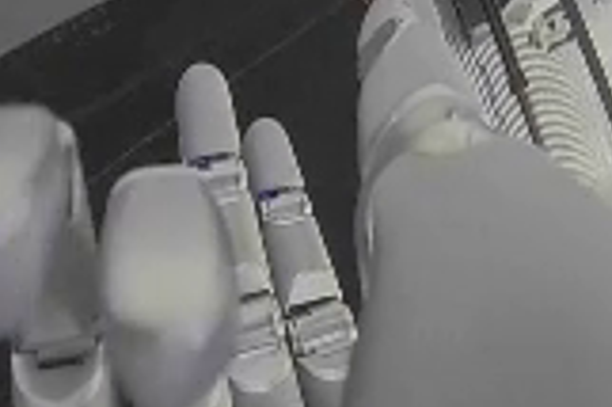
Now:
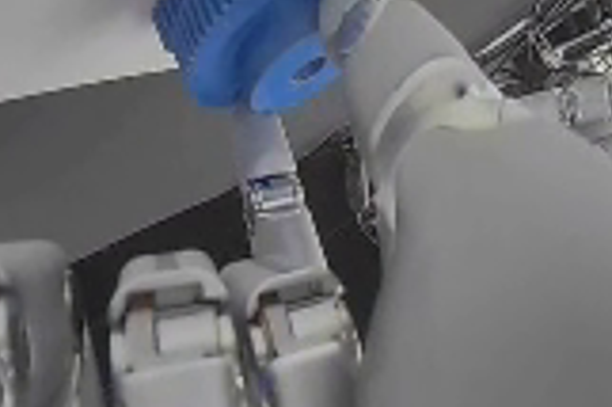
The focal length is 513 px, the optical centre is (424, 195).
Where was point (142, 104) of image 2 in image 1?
out of view
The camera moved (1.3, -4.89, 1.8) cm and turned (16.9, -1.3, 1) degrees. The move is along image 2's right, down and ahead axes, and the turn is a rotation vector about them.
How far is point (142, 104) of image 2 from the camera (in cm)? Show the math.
Same point in image 1: out of view, so can't triangulate
Depth by eye ≈ 20.2 cm
